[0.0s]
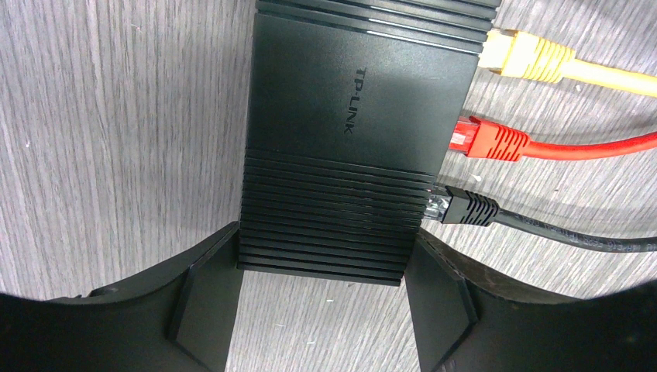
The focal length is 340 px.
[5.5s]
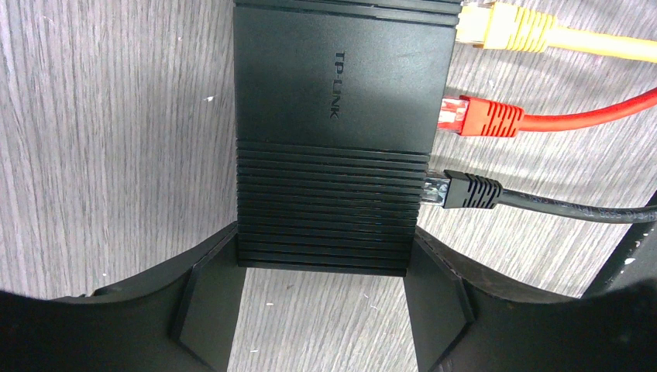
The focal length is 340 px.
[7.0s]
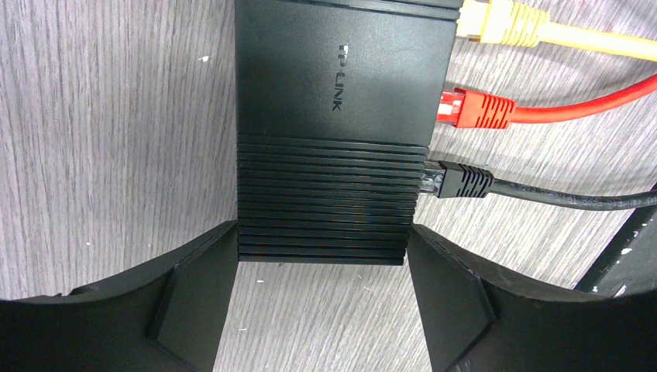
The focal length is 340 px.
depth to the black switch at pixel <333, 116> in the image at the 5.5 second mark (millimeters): 105
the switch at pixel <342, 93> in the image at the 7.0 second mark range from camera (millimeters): 107
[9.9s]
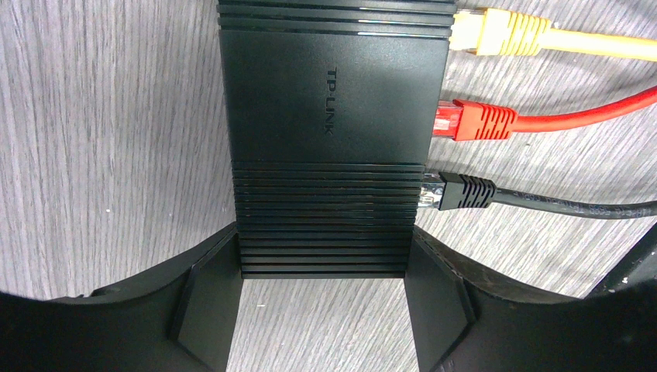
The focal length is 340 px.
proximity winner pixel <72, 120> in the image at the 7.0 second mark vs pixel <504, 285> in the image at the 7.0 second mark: pixel <504, 285> in the image at the 7.0 second mark
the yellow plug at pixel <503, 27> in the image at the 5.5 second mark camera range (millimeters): 104
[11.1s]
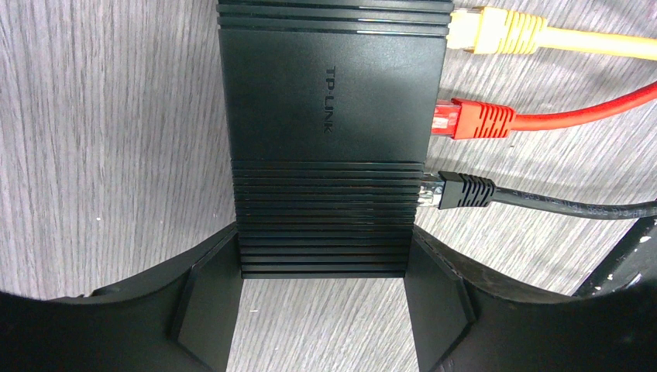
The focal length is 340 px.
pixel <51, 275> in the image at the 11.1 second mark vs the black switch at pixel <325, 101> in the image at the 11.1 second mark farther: pixel <51, 275> in the image at the 11.1 second mark
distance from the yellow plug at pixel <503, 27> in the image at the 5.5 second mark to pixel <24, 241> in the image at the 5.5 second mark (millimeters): 205
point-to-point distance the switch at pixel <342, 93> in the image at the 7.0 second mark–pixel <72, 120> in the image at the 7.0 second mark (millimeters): 102
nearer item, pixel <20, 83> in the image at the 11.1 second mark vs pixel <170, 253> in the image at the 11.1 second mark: pixel <20, 83> in the image at the 11.1 second mark
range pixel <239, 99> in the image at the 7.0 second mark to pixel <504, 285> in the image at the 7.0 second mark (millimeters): 89
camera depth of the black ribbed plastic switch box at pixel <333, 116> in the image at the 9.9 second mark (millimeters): 102
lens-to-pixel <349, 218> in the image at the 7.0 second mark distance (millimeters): 124
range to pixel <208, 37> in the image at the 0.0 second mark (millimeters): 114
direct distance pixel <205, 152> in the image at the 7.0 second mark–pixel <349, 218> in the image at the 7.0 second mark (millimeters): 64
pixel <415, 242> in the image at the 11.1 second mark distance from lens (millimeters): 120
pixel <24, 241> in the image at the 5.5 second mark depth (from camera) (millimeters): 144
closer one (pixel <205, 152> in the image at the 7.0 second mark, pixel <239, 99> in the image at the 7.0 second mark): pixel <239, 99> in the image at the 7.0 second mark
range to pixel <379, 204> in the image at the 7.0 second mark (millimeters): 124
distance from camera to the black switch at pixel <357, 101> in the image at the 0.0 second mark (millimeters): 100
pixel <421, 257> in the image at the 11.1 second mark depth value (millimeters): 111
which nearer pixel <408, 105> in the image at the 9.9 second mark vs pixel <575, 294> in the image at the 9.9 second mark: pixel <408, 105> in the image at the 9.9 second mark
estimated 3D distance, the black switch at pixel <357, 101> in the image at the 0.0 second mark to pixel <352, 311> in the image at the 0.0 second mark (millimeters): 122
